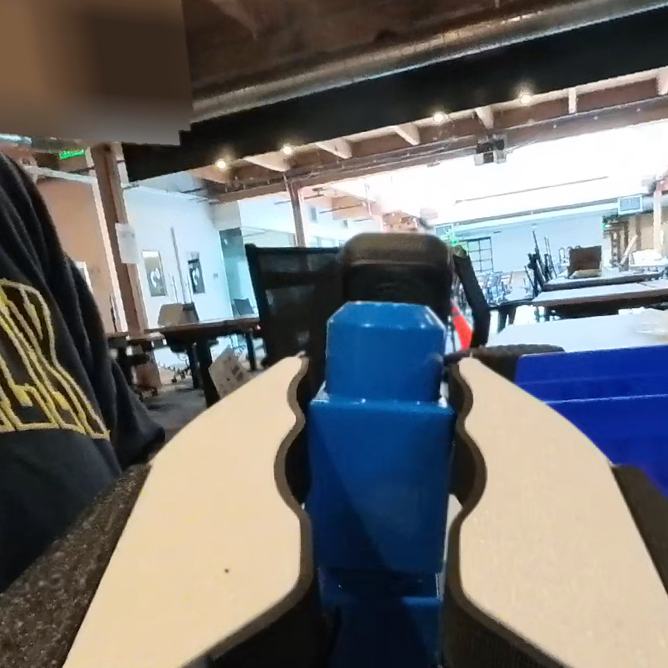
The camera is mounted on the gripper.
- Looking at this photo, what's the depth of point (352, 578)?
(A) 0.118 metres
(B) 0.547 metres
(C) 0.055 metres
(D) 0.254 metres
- A
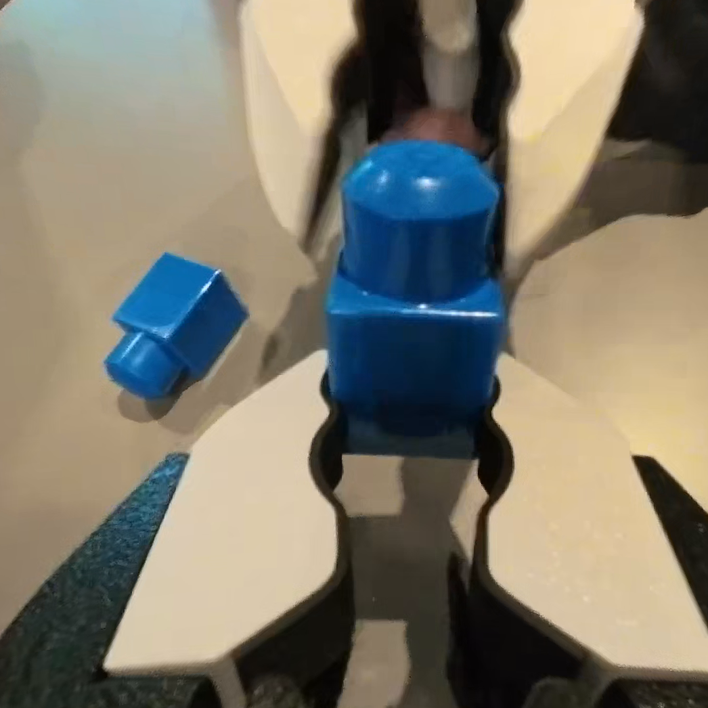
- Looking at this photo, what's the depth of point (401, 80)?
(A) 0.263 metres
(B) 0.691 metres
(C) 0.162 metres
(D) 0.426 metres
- C
